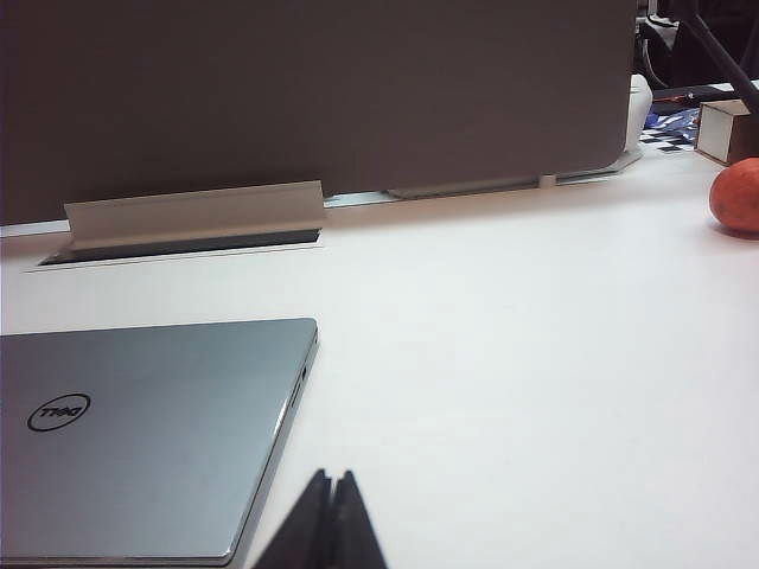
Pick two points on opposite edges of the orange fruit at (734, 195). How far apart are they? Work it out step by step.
Physical size ≈ 7.6 cm
Edge pixels: (734, 164), (734, 235)
Size in the image = 235 - 164 = 71 px
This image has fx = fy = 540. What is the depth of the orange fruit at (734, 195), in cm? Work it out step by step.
Distance = focal length × physical size / size in the image = 540 × 7.6 / 71 = 57.8 cm
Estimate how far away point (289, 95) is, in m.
0.71
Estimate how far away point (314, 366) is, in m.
0.43
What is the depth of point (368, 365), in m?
0.42
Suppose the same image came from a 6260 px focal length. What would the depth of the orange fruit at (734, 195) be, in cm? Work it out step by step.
Distance = focal length × physical size / size in the image = 6260 × 7.6 / 71 = 670.1 cm
